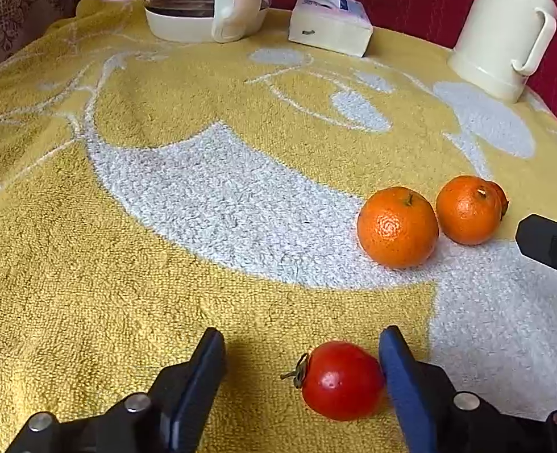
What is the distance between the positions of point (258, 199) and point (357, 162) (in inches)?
3.02

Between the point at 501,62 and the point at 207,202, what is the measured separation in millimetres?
442

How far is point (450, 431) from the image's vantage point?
63mm

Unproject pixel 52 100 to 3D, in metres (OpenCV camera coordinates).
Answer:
(-0.182, -0.102, 0.223)

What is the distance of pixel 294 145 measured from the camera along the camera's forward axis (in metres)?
0.222

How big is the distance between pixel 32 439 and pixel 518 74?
0.564 metres

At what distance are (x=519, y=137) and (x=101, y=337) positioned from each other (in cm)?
40.8

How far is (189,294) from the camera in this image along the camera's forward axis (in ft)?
0.458

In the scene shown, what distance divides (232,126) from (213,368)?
17.0 centimetres

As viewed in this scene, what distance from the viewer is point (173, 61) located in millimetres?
283

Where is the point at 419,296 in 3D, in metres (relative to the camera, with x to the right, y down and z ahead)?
(0.067, 0.033, 0.156)

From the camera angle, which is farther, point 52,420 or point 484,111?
point 484,111

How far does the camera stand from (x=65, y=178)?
0.558 ft

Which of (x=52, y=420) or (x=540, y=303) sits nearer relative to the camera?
(x=52, y=420)

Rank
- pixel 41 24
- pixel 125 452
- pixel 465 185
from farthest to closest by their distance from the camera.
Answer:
pixel 41 24 > pixel 465 185 > pixel 125 452

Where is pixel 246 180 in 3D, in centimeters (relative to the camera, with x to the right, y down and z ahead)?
(-1.8, -2.6, 19.2)

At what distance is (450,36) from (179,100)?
895 millimetres

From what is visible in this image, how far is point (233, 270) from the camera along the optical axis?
15.2 cm

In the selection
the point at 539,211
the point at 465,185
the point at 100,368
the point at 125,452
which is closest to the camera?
the point at 125,452

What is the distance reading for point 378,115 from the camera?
0.881 ft

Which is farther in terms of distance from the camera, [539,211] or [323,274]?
[539,211]

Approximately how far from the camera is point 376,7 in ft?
2.493

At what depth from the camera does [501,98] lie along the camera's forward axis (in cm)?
39.4
